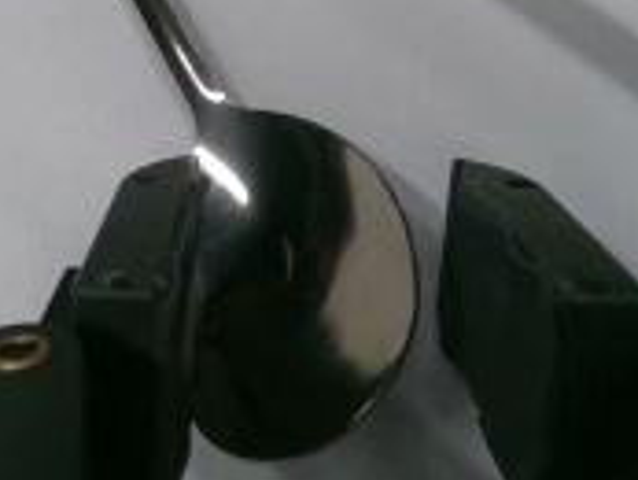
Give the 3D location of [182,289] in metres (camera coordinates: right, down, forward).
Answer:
(-0.014, 0.005, 0.079)

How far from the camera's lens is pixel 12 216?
0.116m

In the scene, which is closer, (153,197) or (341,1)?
(153,197)

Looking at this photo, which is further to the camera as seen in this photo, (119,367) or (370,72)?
(370,72)

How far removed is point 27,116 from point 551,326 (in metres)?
0.087

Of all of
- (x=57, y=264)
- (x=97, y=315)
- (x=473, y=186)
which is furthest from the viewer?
(x=57, y=264)

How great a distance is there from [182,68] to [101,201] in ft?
0.081

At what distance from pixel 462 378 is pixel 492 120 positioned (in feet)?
0.129

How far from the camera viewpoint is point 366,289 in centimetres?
9.1

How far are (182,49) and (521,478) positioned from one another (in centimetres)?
8.0

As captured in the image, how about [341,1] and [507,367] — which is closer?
[507,367]

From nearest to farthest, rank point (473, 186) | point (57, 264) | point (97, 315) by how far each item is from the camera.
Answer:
point (97, 315) < point (473, 186) < point (57, 264)

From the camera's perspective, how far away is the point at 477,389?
8.7 centimetres

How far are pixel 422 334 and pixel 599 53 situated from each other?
0.057m

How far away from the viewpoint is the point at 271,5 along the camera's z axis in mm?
127

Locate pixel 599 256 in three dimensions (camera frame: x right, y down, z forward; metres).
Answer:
(0.025, 0.001, 0.076)

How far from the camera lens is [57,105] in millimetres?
122

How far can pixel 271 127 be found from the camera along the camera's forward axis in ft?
0.324

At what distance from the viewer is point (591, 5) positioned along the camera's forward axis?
4.95 inches

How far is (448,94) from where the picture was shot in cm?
12.2

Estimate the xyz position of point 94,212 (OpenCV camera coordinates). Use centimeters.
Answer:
(-3.3, -0.4, 11.7)

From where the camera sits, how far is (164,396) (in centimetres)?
7.0

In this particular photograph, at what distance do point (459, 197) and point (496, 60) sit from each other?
40mm
